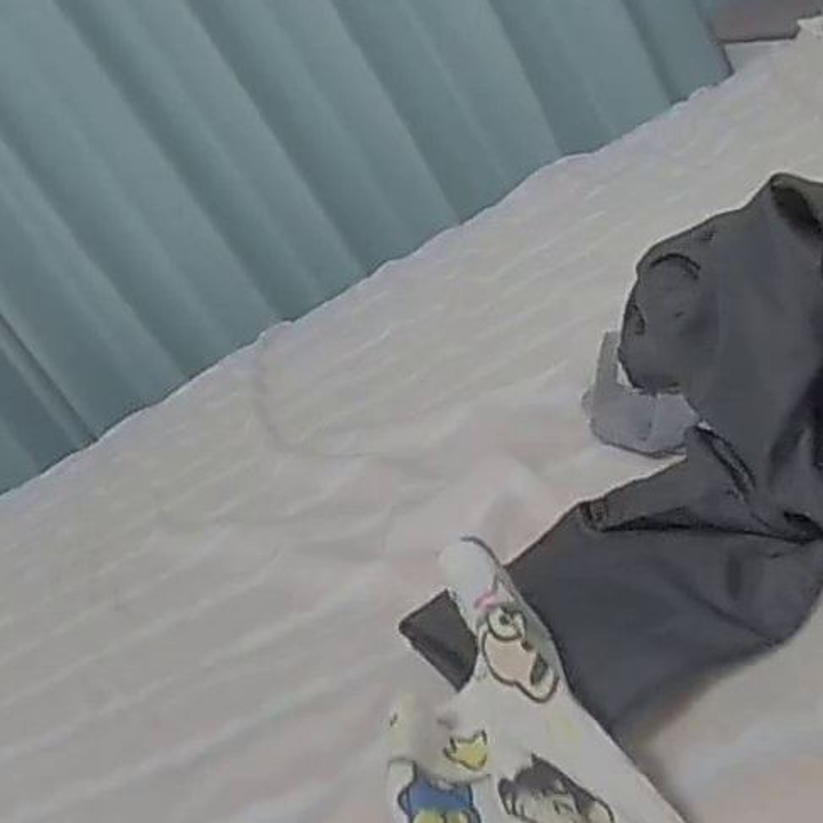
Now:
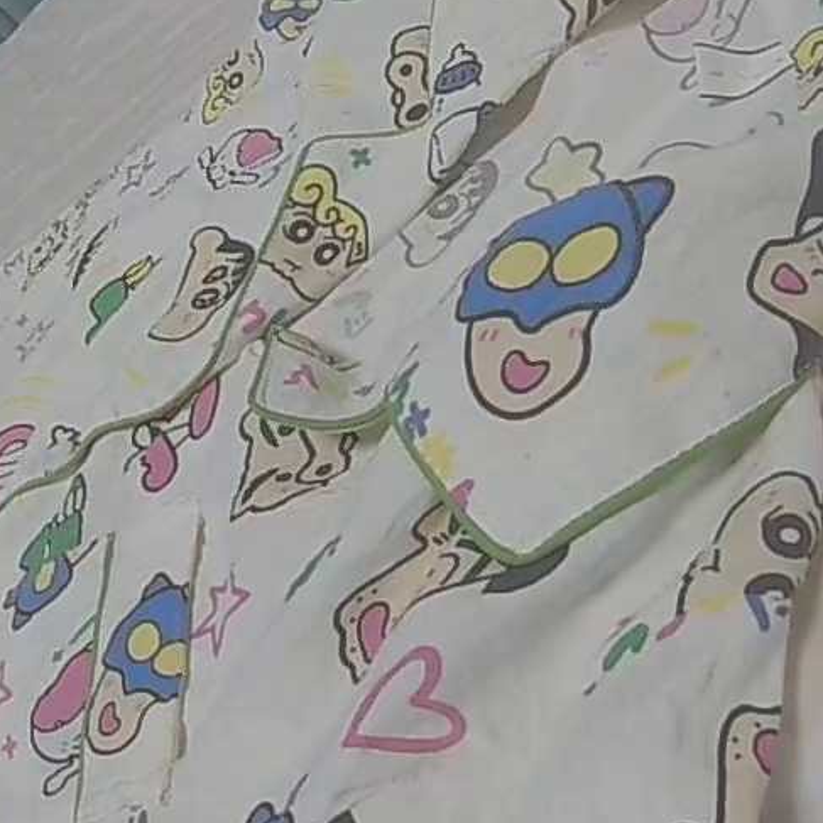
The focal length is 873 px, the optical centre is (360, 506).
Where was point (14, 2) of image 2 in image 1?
[88, 410]
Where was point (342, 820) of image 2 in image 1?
out of view
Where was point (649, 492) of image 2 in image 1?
out of view
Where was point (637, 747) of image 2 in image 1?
out of view
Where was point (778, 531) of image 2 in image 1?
out of view
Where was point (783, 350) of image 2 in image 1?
out of view
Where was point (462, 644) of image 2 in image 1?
out of view
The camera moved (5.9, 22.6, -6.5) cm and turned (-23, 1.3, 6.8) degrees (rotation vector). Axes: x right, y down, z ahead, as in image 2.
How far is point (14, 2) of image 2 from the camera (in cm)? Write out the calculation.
Match in image 1: (88, 410)
Lens distortion: too large to triangulate
Estimated depth ≈ 142.4 cm
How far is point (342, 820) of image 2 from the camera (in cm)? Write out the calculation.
Match in image 1: out of view, so can't triangulate
Estimated depth ≈ 16.2 cm
